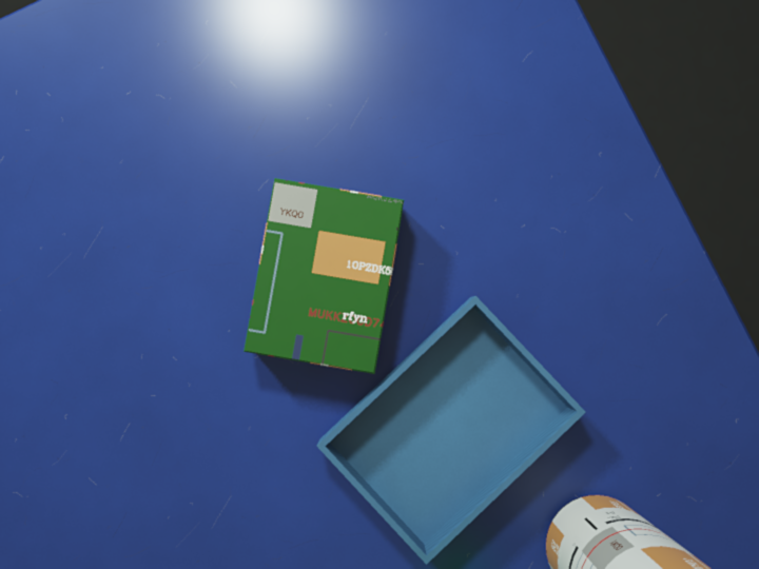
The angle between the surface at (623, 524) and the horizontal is 90°.
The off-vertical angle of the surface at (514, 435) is 90°.
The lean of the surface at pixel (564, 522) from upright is 0°.
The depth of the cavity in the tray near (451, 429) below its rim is 2 centimeters.
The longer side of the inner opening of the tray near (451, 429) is 10 centimeters.
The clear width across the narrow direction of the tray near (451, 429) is 7 centimeters.
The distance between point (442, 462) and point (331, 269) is 12 centimeters.
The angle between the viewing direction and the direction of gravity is 3°.
